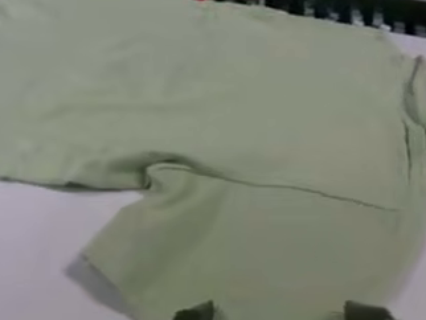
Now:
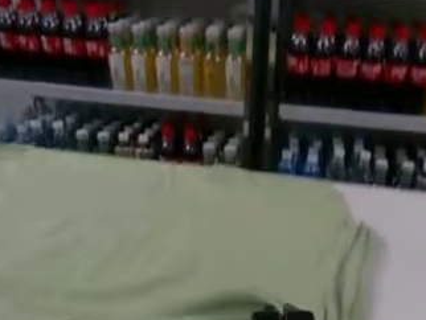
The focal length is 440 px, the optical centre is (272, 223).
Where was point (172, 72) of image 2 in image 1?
out of view
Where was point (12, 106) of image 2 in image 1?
out of view
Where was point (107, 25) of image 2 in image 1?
out of view
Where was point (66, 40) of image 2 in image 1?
out of view
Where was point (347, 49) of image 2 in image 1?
out of view
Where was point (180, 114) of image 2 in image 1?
out of view
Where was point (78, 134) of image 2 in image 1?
out of view
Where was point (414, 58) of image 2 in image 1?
out of view
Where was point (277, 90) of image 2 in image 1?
out of view
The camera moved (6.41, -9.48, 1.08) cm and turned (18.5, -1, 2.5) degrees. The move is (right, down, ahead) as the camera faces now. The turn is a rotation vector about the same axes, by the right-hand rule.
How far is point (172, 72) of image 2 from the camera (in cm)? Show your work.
Same point in image 1: out of view, so can't triangulate
Depth ≈ 133.4 cm
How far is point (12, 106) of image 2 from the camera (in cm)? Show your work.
Same point in image 1: out of view, so can't triangulate
Depth ≈ 158.8 cm
